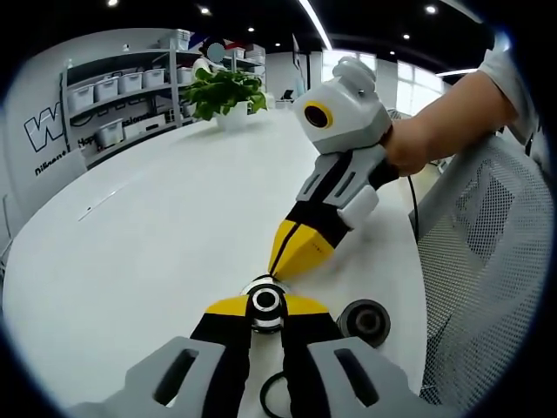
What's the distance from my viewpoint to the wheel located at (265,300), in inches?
The camera is 4.8 in from the wheel located at (265,300).
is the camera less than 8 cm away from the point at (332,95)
No.
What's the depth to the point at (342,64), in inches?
Around 4.3 in.
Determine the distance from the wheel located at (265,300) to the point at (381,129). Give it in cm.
Best guess: 16.2 cm.
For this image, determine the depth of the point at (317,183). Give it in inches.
About 6.4 in.
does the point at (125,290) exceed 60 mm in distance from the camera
Yes.
